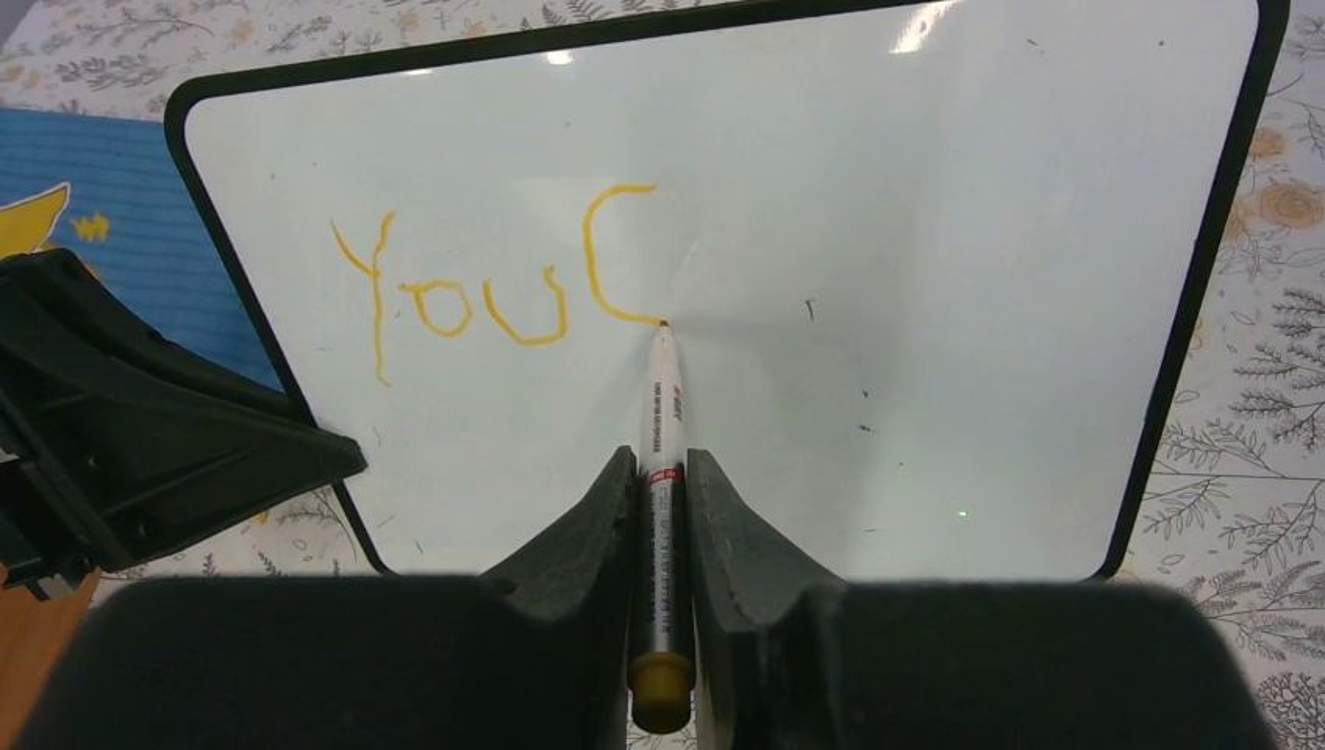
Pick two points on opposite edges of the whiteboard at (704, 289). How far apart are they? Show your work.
True size ≈ 29.8 cm
Edges: (241, 289), (1182, 289)
Size in pixels = 1182 - 241 = 941 px
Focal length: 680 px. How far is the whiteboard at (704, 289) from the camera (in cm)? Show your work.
Depth = focal length · true size / size in pixels = 680 · 29.8 / 941 = 21.5 cm
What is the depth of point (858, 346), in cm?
22.1
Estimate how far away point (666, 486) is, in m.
0.128
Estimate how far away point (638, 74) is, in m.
0.183
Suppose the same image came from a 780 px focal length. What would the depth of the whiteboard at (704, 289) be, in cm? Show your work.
Depth = focal length · true size / size in pixels = 780 · 29.8 / 941 = 24.7 cm
